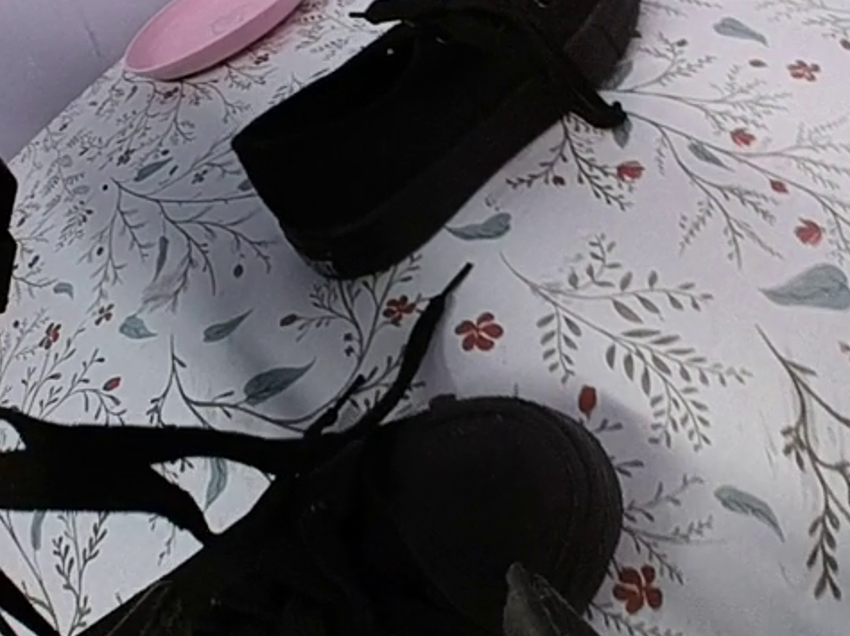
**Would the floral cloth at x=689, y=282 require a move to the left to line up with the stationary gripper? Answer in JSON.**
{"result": true}

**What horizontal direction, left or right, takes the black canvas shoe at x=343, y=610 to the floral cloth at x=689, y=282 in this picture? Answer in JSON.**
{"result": "right"}

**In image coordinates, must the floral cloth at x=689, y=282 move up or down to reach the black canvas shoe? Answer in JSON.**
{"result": "down"}

